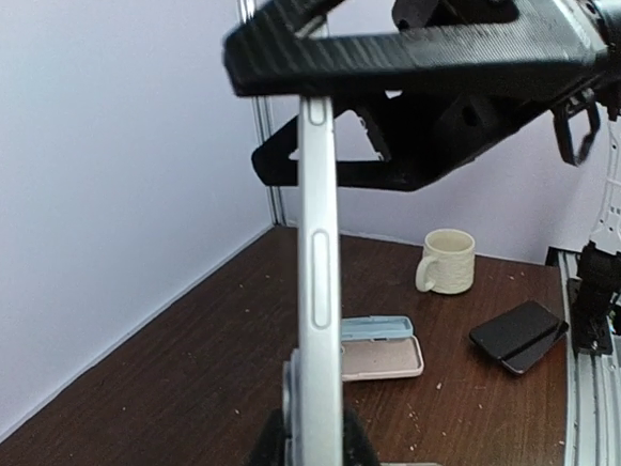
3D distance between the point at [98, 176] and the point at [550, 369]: 78 centimetres
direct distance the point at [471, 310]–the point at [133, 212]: 63 centimetres
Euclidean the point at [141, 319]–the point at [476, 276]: 66 centimetres
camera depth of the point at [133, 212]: 62 centimetres
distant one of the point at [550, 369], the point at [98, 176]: The point at [98, 176]
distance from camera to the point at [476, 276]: 64 centimetres
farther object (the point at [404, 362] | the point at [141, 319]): The point at [141, 319]
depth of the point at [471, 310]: 56 centimetres
